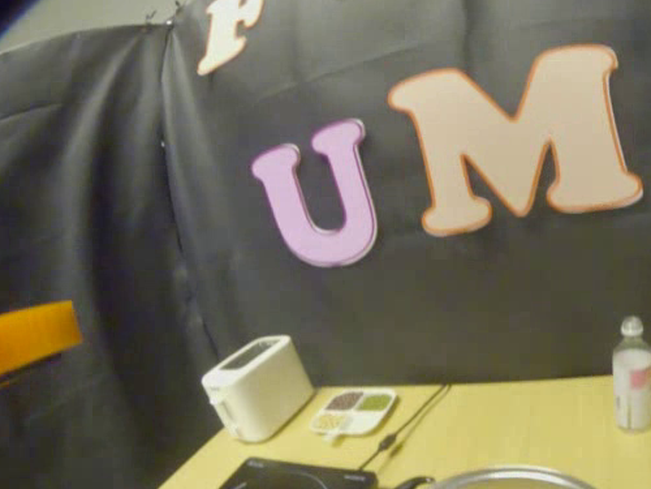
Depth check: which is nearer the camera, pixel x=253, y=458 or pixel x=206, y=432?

Pixel x=253, y=458.

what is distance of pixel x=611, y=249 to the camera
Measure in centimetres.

55 centimeters.

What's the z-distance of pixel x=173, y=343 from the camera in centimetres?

101 centimeters.

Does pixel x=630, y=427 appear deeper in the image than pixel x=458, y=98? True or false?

False.

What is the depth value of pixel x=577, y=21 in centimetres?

52 centimeters.

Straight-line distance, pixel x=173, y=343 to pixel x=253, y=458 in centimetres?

50 centimeters.

